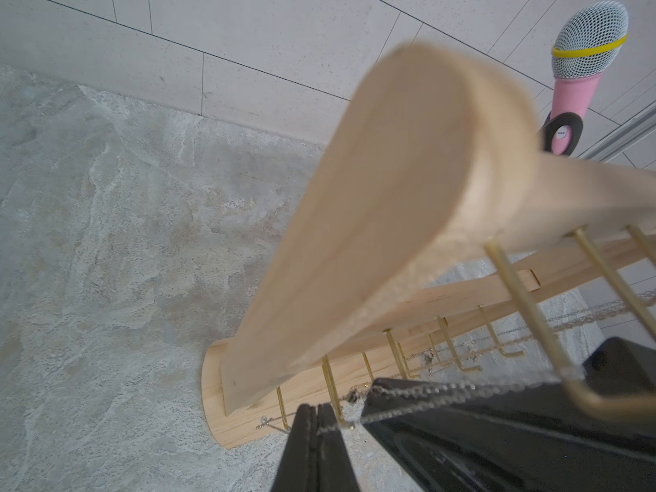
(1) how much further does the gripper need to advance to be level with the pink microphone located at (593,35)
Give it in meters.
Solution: 0.231
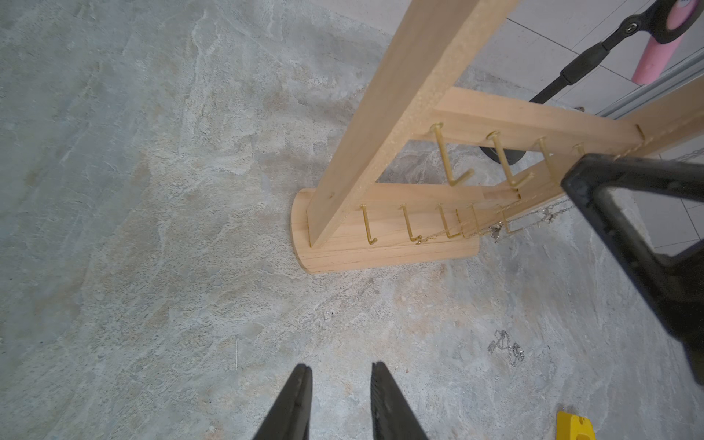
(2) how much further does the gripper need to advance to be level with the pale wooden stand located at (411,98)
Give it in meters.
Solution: 0.044
